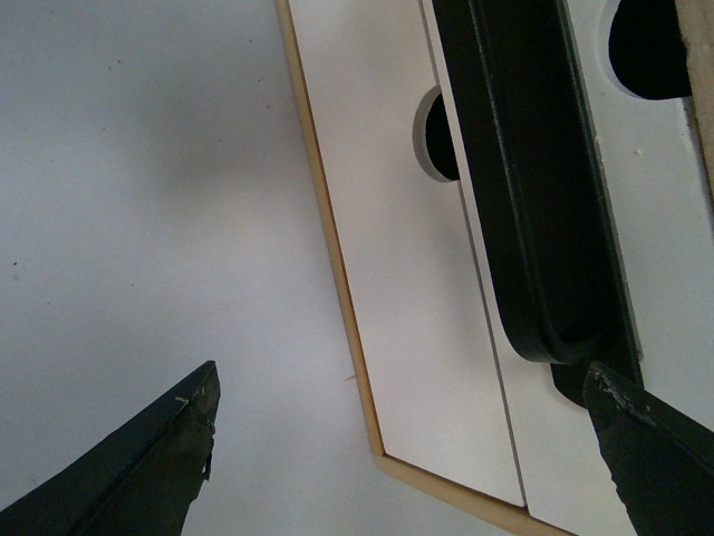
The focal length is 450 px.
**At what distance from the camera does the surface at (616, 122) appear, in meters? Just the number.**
0.128

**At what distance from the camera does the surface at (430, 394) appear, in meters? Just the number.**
0.220

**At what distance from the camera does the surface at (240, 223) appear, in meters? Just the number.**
0.250

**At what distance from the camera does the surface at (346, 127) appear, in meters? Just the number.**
0.238

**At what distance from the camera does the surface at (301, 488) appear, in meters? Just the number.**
0.252

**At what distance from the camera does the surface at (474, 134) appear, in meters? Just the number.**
0.127

